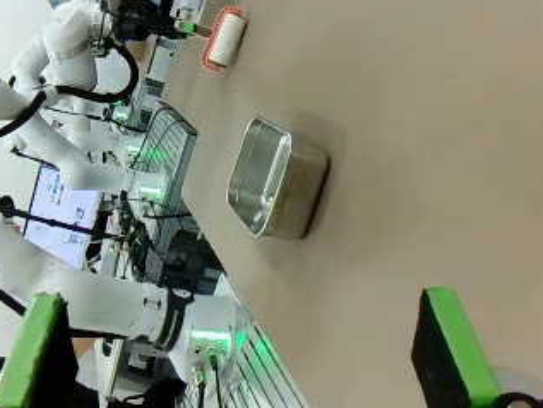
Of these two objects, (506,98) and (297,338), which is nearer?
(506,98)

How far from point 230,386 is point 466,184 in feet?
2.758

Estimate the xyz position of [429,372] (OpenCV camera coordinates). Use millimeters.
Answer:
(34, 37, 128)

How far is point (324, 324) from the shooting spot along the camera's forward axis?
2.053 ft

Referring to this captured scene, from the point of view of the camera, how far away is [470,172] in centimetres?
47.3

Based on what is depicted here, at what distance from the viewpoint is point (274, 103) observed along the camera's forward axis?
0.928 m

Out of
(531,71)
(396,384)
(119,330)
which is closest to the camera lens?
(531,71)

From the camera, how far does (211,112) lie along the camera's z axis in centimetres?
126.7

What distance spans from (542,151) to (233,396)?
907mm

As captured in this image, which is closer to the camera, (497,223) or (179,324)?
(497,223)

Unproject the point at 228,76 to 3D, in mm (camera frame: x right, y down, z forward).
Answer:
(-85, -253, 1211)

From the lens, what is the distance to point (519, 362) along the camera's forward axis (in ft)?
1.237

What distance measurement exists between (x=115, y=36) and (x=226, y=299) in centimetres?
59.9

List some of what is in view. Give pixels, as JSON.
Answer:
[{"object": "pan", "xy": [278, 175]}]

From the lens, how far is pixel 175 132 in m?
2.478

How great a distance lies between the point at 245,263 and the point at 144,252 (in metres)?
1.517

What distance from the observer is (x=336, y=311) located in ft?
2.002

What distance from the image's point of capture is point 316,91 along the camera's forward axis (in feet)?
2.604
